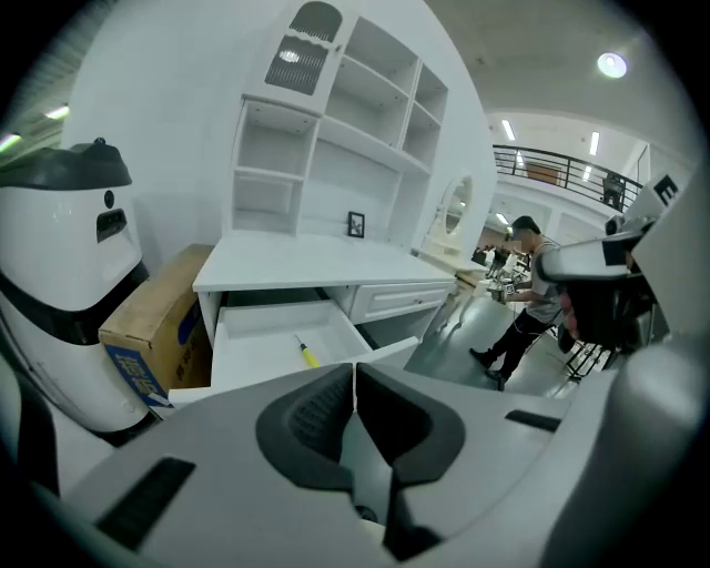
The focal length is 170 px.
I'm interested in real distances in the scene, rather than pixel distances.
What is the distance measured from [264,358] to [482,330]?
8.480 ft

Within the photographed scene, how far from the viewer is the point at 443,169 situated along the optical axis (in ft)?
3.850

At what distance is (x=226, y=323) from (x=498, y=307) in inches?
169.28

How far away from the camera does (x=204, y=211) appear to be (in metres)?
0.610

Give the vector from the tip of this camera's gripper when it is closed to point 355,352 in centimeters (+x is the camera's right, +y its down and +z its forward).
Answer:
(-0.1, 14.0, 32.3)

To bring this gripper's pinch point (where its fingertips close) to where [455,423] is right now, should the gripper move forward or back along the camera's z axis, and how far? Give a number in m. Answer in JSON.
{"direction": "back", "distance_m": 0.069}

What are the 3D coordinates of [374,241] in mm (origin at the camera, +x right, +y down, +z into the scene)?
(145, -266, 1109)

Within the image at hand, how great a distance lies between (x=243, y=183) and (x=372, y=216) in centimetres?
78.8

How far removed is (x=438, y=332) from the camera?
1.717 metres

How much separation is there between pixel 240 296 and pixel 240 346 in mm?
234

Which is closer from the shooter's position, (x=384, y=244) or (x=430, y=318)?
(x=430, y=318)

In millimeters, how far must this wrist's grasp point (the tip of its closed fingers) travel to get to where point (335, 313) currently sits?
428

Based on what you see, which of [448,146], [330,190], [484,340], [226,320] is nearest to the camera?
[226,320]

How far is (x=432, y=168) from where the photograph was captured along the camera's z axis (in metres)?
0.833

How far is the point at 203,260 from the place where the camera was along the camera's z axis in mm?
498

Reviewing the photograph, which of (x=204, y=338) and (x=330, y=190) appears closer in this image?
(x=204, y=338)

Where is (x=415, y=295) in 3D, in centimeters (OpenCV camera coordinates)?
(25.0, 6.0, 64.8)

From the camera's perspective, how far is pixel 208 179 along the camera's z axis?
1.828 ft

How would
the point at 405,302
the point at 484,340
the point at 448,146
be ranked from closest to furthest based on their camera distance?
the point at 405,302 < the point at 448,146 < the point at 484,340

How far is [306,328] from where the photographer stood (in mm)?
516

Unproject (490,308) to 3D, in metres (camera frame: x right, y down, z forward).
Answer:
(2.703, 0.556, 2.738)

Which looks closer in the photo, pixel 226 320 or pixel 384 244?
pixel 226 320

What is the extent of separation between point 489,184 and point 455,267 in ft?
5.405

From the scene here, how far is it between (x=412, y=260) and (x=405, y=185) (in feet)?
1.827

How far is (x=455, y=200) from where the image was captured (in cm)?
148.6

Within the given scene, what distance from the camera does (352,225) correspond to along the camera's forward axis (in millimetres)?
1018

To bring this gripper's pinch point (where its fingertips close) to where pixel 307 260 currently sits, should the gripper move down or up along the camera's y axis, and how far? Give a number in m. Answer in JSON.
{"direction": "up", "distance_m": 0.117}
